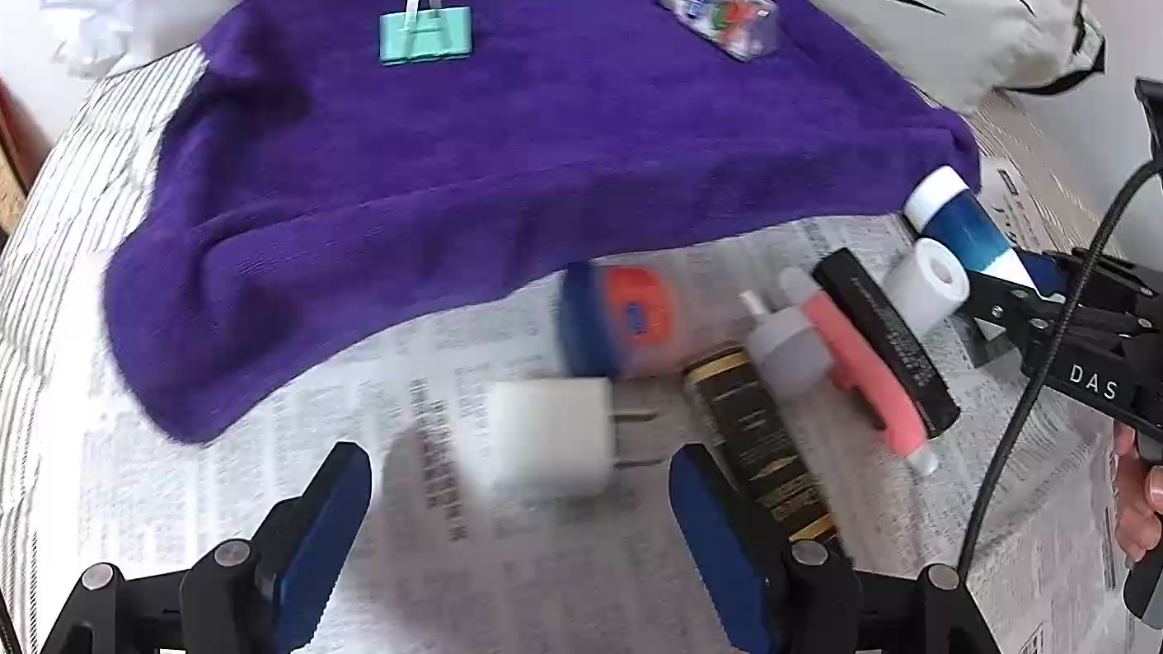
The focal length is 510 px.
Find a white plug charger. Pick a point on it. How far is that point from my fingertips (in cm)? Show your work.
Where the fingertips would meet: at (520, 451), depth ~ 13.1 cm
White plug charger: at (552, 436), depth ~ 11.4 cm
Forward = object depth - fingertip depth = 11.4 - 13.1 = -1.7 cm
Right of the fingertips ~ 0.7 cm
Down from the fingertips ~ -0.8 cm
Straight-line distance = sqrt(forward**2 + right**2 + down**2) = sqrt((-1.7)**2 + 0.7**2 + (-0.8)**2) = 2.0 cm
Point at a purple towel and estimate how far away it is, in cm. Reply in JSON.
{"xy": [528, 144], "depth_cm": 18.9}
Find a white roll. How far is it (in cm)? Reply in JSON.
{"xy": [927, 278], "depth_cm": 13.5}
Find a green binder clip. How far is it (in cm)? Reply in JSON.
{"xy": [424, 31], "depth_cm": 21.3}
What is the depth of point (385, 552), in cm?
11.8
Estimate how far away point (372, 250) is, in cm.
13.1
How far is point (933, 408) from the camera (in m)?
0.129
